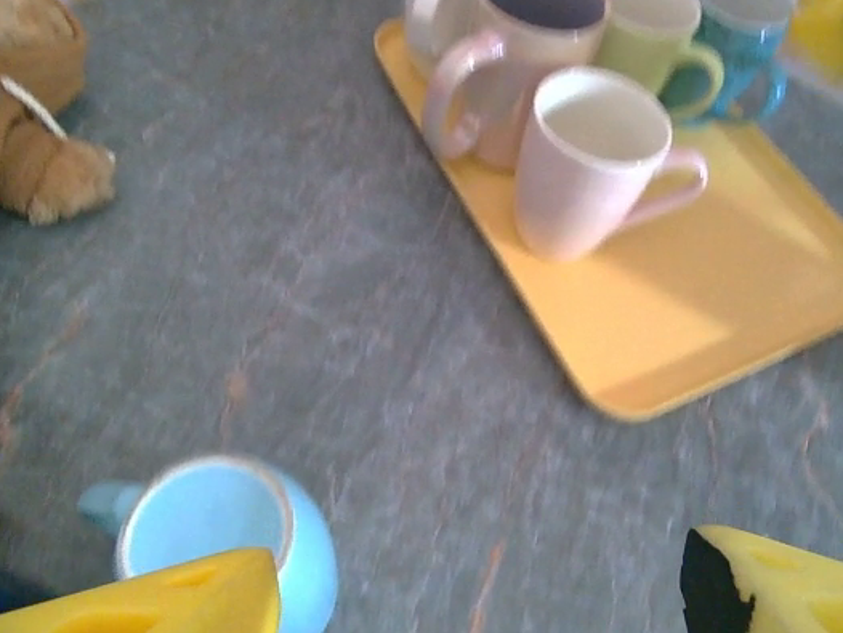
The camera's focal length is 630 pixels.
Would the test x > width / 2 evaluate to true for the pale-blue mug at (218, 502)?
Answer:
no
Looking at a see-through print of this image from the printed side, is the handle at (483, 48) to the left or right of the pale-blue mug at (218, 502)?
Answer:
right
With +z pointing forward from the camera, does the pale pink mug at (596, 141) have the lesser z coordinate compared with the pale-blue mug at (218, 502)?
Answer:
no
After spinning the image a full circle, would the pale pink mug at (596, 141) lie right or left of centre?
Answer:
right
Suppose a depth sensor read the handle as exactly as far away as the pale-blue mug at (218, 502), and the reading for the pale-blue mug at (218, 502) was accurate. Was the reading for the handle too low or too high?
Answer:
too low
